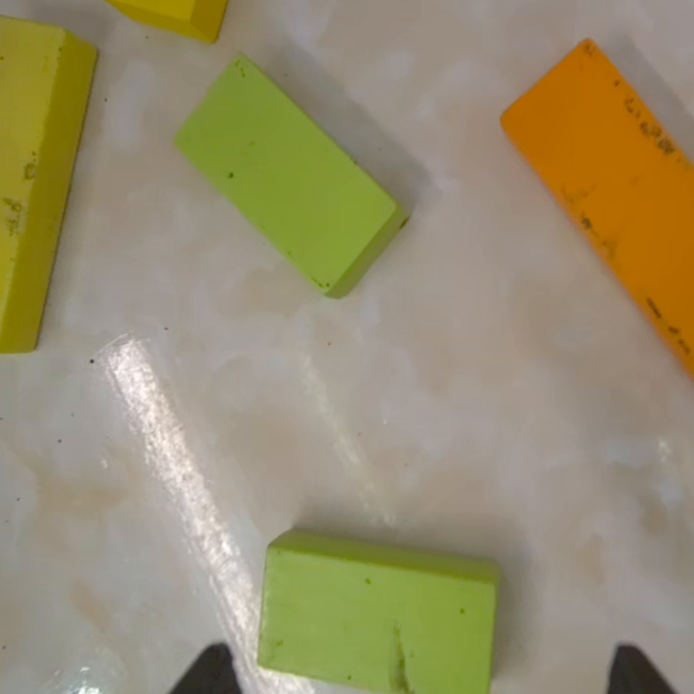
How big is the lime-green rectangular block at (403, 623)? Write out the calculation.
Actual size ≈ 6.0 cm
Edge pixels: (263, 600), (494, 638)
Size in pixels = √((494 - 263)² + (638 - 600)²) = 234 px
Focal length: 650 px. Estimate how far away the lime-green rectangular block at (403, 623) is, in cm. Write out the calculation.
Distance from the camera = focal length · actual size / size in pixels = 650 · 6.0 / 234 = 16.7 cm
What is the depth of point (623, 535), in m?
0.16
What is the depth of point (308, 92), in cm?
18.4
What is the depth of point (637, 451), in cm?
16.4
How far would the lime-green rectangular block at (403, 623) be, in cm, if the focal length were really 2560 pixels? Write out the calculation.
Distance from the camera = focal length · actual size / size in pixels = 2560 · 6.0 / 234 = 65.6 cm
